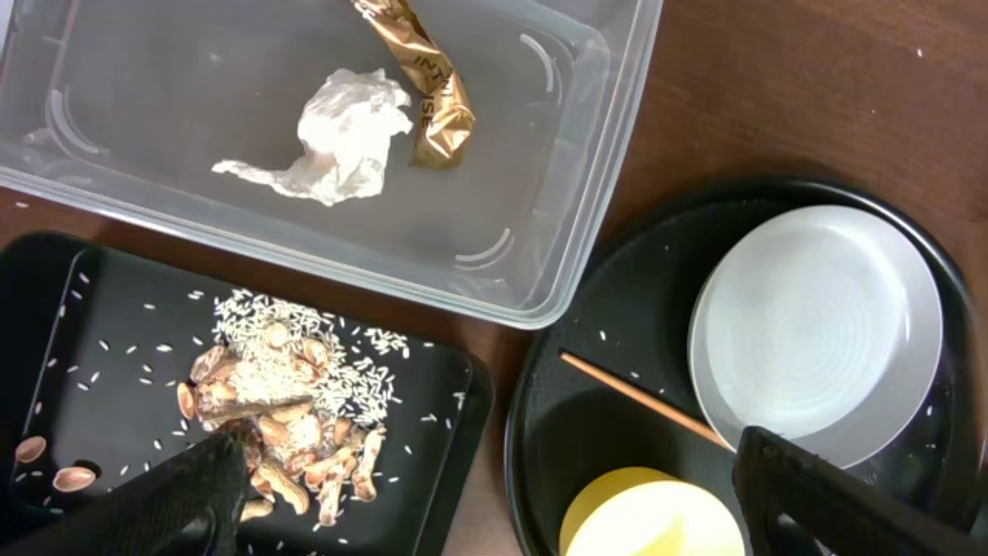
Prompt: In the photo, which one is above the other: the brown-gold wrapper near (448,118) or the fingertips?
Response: In the photo, the brown-gold wrapper near (448,118) is above the fingertips.

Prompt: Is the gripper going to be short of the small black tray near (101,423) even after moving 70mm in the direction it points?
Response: yes

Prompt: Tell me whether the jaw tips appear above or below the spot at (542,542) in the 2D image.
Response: The jaw tips appear above the spot at (542,542) in the 2D image.

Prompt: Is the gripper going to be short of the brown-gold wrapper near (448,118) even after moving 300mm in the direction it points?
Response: no

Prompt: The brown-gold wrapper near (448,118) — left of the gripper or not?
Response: yes

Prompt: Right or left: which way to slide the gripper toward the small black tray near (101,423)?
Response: The answer is left.

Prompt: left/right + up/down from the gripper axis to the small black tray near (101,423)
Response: It's 243mm to the left and 142mm down.

